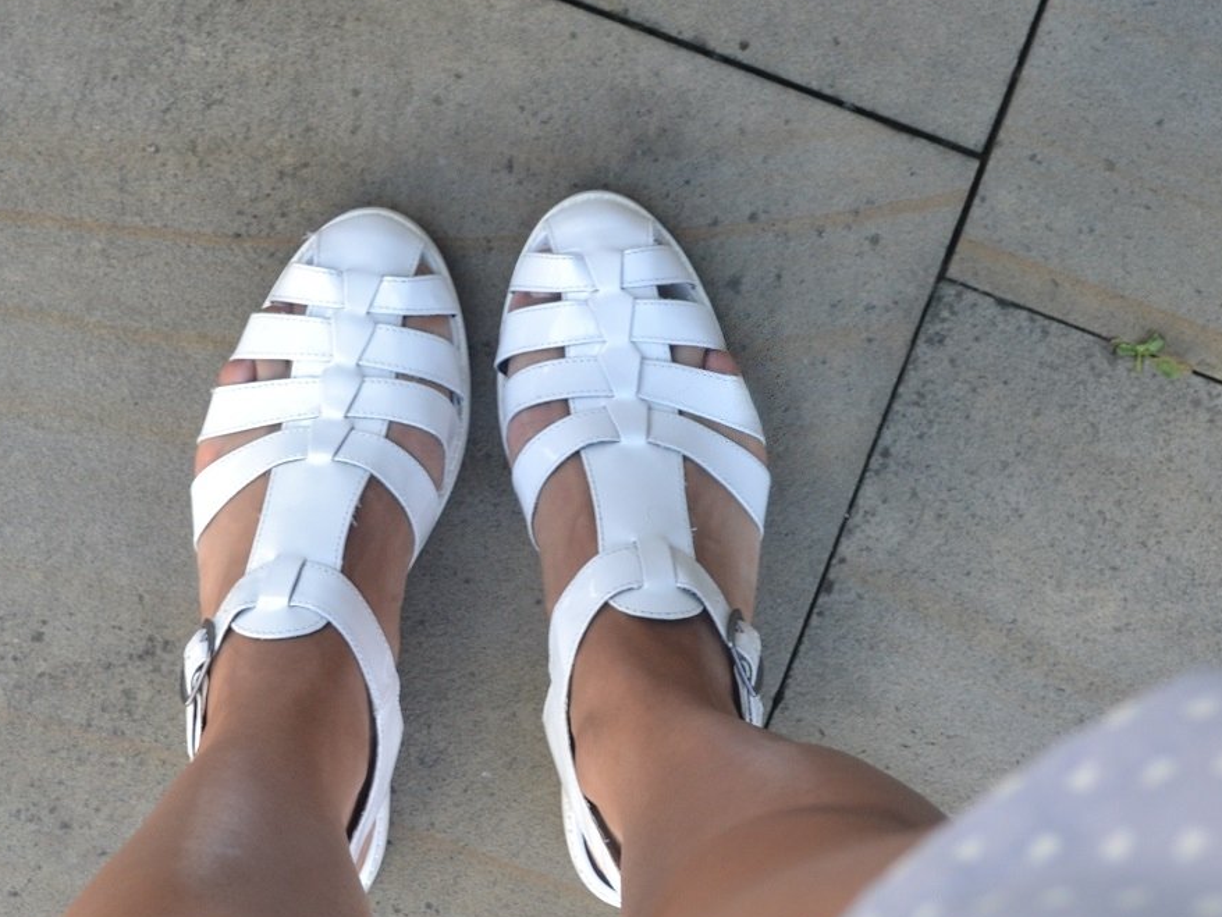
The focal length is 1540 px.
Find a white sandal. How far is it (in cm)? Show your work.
Location: (622, 448)
Endpoints: (604, 192), (617, 899)
Apparent span = √((617 − 604)² + (899 − 192)²) = 707 px
Real span ≈ 24.5 cm
Depth = focal length × real span / apparent span = 1540 × 24.5 / 707 = 53.4 cm
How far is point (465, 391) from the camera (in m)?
0.559
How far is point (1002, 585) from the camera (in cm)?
53.4
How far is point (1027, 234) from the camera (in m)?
0.522
